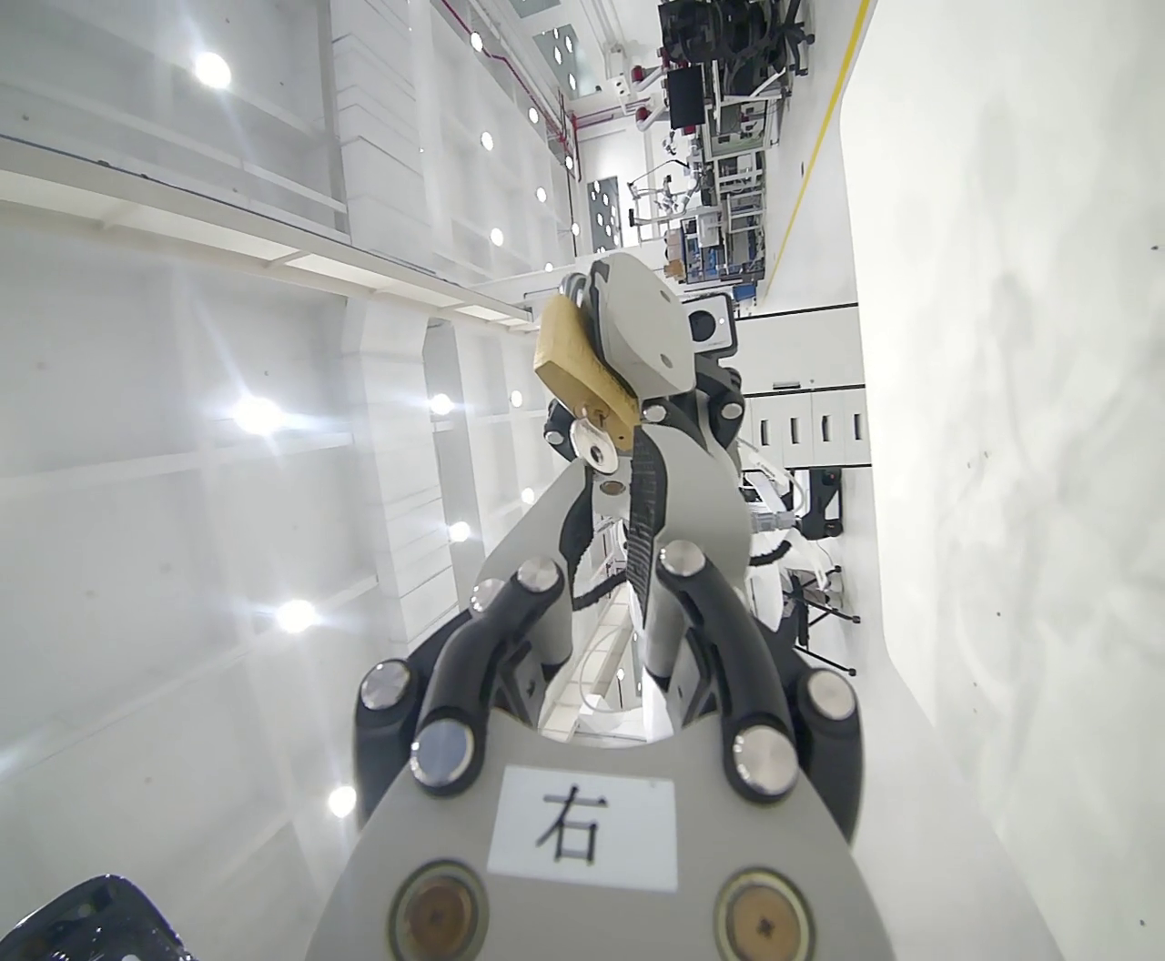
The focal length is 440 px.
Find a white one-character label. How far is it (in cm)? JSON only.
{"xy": [584, 828], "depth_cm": 4.9}
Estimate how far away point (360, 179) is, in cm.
318.8
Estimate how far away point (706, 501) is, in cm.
10.4
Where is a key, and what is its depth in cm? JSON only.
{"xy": [595, 450], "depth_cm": 13.6}
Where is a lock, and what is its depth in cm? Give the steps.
Pixel: (576, 365)
Endpoints: (541, 316), (626, 449)
Size in the image = sqrt((626 - 541)^2 + (449 - 316)^2) = 158 px
True size ≈ 4.8 cm
Distance from the camera = focal length * true size / size in the image = 440 * 4.8 / 158 = 13.4 cm
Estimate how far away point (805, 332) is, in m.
1.901
